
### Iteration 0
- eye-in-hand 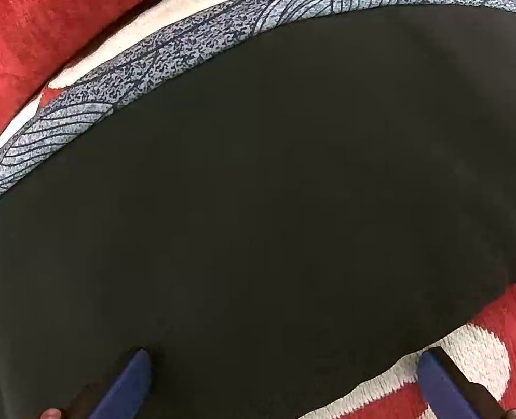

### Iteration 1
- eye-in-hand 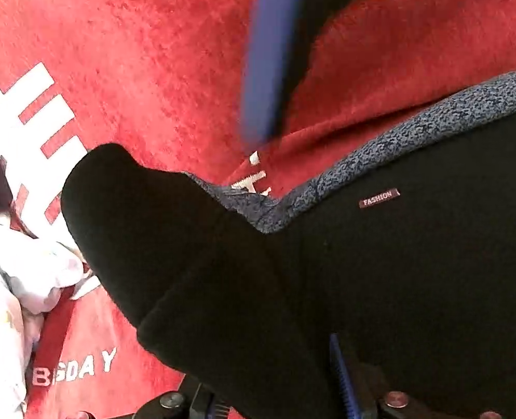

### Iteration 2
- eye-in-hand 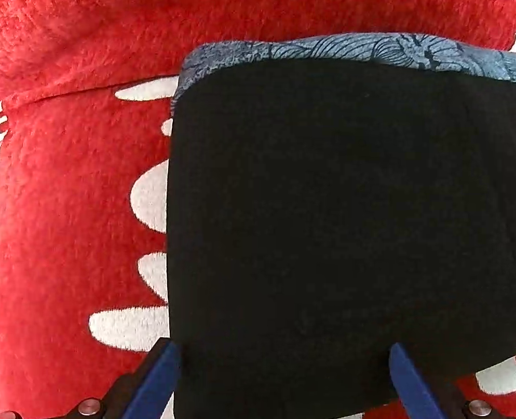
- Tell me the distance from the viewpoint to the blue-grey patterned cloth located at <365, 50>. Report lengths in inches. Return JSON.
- {"answer_in": 6.1}
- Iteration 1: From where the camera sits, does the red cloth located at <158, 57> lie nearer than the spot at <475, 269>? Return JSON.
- {"answer": false}
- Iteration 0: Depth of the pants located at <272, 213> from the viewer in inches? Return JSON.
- {"answer_in": 4.4}
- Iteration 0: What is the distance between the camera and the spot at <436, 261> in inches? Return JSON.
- {"answer_in": 3.8}
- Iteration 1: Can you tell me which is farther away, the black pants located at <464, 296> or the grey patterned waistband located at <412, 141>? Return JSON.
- {"answer": "grey patterned waistband"}
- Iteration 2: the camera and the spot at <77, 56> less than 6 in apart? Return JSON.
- {"answer": false}
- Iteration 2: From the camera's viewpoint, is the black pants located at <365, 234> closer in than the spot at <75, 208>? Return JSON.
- {"answer": true}
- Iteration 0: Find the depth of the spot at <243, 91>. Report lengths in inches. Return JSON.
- {"answer_in": 5.0}
